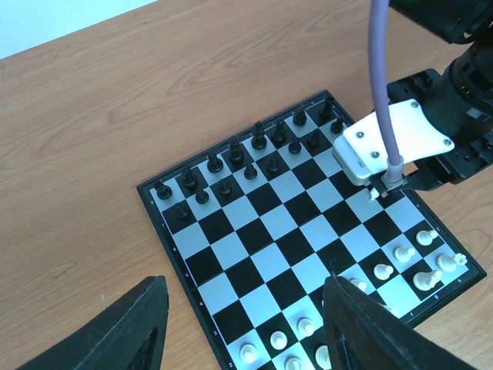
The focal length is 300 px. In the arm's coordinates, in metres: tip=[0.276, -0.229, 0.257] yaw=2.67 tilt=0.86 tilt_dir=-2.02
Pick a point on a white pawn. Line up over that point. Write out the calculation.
White pawn: pixel (447, 262)
Spot straight below the gripper: (251, 313)
Offset right in the picture ≈ 0.199 m
Offset up in the picture ≈ 0.048 m
Picture right, in the arm's axes = (cos(yaw), sin(yaw)) = (cos(2.67), sin(2.67)) = (-0.891, 0.454)
Picture up, in the arm's axes = (-sin(yaw), cos(yaw)) = (-0.454, -0.891)
Move = offset right × picture right + offset up × picture up = 0.199 × (-0.891, 0.454) + 0.048 × (-0.454, -0.891) = (-0.199, 0.048) m
New position = tip + move = (0.276, -0.229) + (-0.199, 0.048) = (0.077, -0.181) m
Length of the move = √((-0.199)² + 0.048²) = 0.205 m
Already lined up (within 0.02 m)? 0.205 ≥ 0.02, so no
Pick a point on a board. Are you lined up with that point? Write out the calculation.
Board: pixel (254, 252)
Spot straight below the gripper: (251, 313)
Offset right in the picture ≈ 0.004 m
Offset up in the picture ≈ 0.061 m
Picture right, in the arm's axes = (cos(yaw), sin(yaw)) = (cos(2.67), sin(2.67)) = (-0.891, 0.454)
Picture up, in the arm's axes = (-sin(yaw), cos(yaw)) = (-0.454, -0.891)
Move = offset right × picture right + offset up × picture up = 0.004 × (-0.891, 0.454) + 0.061 × (-0.454, -0.891) = (-0.031, -0.053) m
New position = tip + move = (0.276, -0.229) + (-0.031, -0.053) = (0.245, -0.282) m
Length of the move = √((-0.031)² + (-0.053)²) = 0.061 m
Lined up (within 0.02 m)? 0.061 ≥ 0.02, so no
